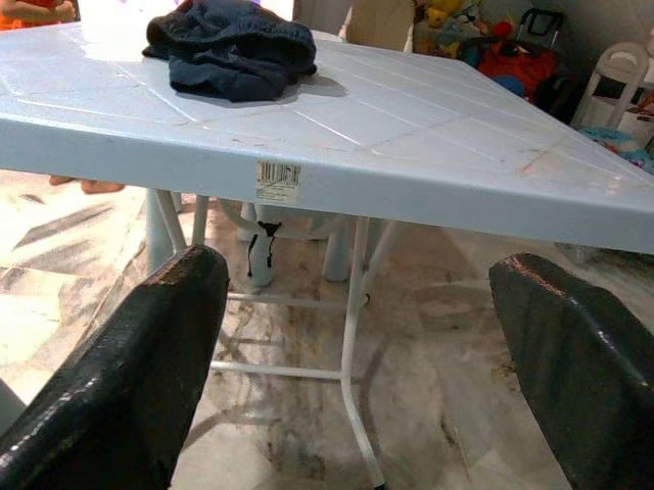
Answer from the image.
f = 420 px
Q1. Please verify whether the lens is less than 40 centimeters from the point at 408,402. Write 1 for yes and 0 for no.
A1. 0

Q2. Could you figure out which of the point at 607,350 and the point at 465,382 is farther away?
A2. The point at 465,382 sits farther back.

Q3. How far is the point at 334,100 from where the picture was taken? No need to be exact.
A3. About 44 centimeters.

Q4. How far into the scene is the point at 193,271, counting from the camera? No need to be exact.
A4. The camera is 8 centimeters from the point at 193,271.

